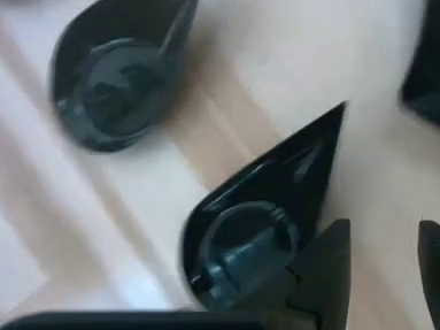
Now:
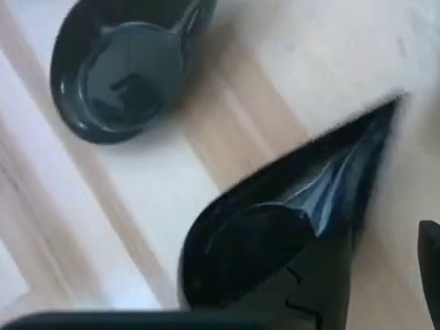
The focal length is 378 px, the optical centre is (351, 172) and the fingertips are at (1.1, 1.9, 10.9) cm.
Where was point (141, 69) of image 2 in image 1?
[132, 83]
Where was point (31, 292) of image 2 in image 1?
[47, 288]
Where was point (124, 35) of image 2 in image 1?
[114, 51]
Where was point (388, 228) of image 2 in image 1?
[363, 228]
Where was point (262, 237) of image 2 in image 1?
[246, 234]
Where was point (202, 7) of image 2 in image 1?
[183, 22]
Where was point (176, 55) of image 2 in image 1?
[162, 69]
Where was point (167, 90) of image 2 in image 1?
[156, 102]
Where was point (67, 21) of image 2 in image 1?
[61, 41]
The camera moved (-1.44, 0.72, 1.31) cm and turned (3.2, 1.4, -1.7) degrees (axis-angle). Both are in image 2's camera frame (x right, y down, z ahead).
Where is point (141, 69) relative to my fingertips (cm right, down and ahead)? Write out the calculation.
Same point in image 1: (132, 83)
Lens distortion: small
Without the rotation = (132, 83) rotated by (-3.2, -1.4, 1.7) degrees = (125, 97)
Parallax in y = 97 − 69 = 28 px
Pixels from centre = 97 − 172 = -75 px
Depth = (focal length × move down − pixels from centre × move ahead) / parallax = (378 × 0.72 − (-75) × 1.31) / 28 = (272.16 − (-98.25)) / 28 = 370.41 / 28 = 13.2 cm
Right of the camera = (x − centre x) × depth / focal length = (141 − 351) × 13.2 / 378 = -7.3 cm
Down from the camera = (y − centre y) × depth / focal length = (69 − 172) × 13.2 / 378 = -3.6 cm
Offset = (right, down, depth) − fingertips = (-7.3, -3.6, 13.2) − (1.1, 1.9, 10.9) = (-8.4, -5.5, 2.3) cm
Between the fingers? no
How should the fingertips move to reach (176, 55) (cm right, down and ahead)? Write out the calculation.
Same point in image 1: (162, 69)
Lens distortion: small
Without the rotation = (162, 69) rotated by (-3.2, -1.4, 1.7) degrees = (156, 85)
Parallax in y = 85 − 55 = 30 px
Pixels from centre = 85 − 172 = -87 px
Depth = (focal length × move down − pixels from centre × move ahead) / parallax = (378 × 0.72 − (-87) × 1.31) / 30 = (272.16 − (-113.97)) / 30 = 386.13 / 30 = 12.9 cm
Right of the camera = (x − centre x) × depth / focal length = (176 − 351) × 12.9 / 378 = -6.0 cm
Down from the camera = (y − centre y) × depth / focal length = (55 − 172) × 12.9 / 378 = -4.0 cm
Offset = (right, down, depth) − fingertips = (-6.0, -4.0, 12.9) − (1.1, 1.9, 10.9) = (-7.1, -5.9, 2.0) cm
Between the fingers? no
